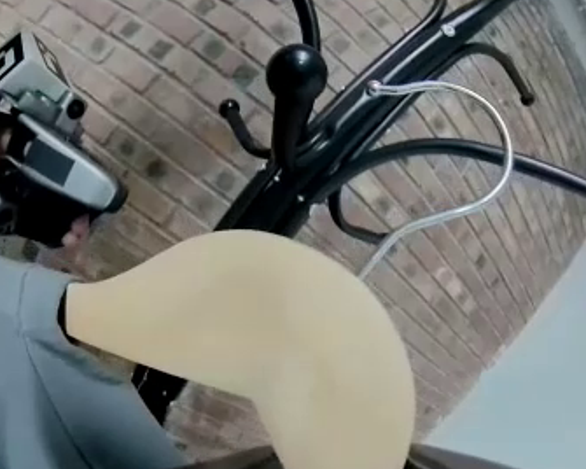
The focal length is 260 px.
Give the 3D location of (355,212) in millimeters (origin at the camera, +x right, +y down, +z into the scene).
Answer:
(138, -52, 594)

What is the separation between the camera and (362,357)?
2.65 inches

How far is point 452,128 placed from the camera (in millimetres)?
608

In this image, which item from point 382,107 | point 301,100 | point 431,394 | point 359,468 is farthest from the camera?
point 431,394

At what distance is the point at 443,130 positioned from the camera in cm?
60.6

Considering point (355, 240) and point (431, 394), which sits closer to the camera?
point (355, 240)

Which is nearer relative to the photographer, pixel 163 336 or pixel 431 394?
pixel 163 336

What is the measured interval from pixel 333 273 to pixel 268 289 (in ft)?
0.062

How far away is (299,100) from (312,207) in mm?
127

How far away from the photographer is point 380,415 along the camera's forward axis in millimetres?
64

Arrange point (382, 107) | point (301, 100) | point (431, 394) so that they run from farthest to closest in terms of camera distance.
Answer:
point (431, 394), point (382, 107), point (301, 100)

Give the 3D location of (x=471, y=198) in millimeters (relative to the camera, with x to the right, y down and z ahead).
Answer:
(475, -123, 641)

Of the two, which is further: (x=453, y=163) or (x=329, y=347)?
(x=453, y=163)

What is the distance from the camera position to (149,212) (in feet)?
1.757

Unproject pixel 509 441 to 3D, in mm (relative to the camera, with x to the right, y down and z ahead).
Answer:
(734, 667, 520)

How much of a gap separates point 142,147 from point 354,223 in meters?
0.463

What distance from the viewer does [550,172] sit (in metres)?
0.156

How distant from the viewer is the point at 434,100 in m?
0.593

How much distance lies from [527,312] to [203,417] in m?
1.218

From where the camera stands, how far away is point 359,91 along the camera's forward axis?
0.217 metres

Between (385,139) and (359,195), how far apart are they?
14.3cm

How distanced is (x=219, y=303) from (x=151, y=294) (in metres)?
0.025

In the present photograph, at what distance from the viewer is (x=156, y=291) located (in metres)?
0.081
